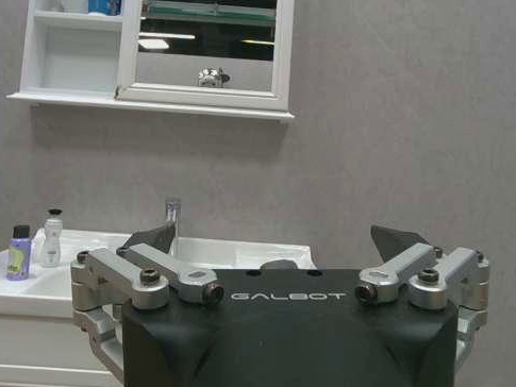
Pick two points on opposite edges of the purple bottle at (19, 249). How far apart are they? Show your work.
Real size: about 12.3 cm
Edge pixels: (17, 279), (22, 224)
Apparent size = sqrt((22 - 17)^2 + (279 - 224)^2) = 55 px
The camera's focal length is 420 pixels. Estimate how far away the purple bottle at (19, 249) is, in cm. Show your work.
Depth = focal length * real size / apparent size = 420 * 12.3 / 55 = 93.9 cm
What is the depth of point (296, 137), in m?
1.250
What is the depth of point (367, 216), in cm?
124.2
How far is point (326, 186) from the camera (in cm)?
124.5
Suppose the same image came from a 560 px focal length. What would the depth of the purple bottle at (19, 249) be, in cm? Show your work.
Depth = focal length * real size / apparent size = 560 * 12.3 / 55 = 125.2 cm
